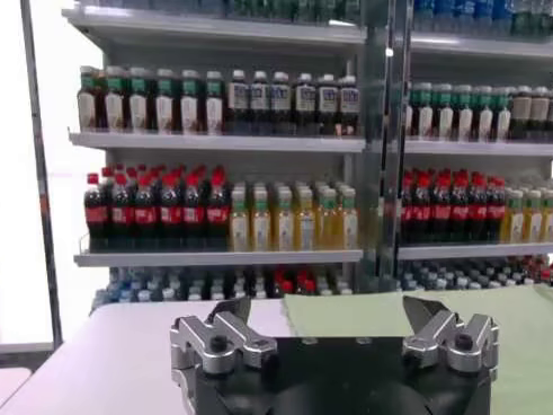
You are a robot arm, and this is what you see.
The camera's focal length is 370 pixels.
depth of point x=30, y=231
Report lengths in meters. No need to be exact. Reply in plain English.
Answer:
The distance from the camera to point x=30, y=231 is 1.73m.
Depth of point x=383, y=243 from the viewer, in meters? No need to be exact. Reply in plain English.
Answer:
The distance from the camera to point x=383, y=243 comes out to 1.12m.
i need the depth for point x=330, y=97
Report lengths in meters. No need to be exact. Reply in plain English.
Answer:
The distance between the lens and point x=330, y=97 is 1.18m.
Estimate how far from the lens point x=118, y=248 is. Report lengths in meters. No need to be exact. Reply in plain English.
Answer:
Looking through the camera, point x=118, y=248 is about 1.16m away.
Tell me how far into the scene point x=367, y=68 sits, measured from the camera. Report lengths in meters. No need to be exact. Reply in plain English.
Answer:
The distance from the camera to point x=367, y=68 comes out to 1.15m.
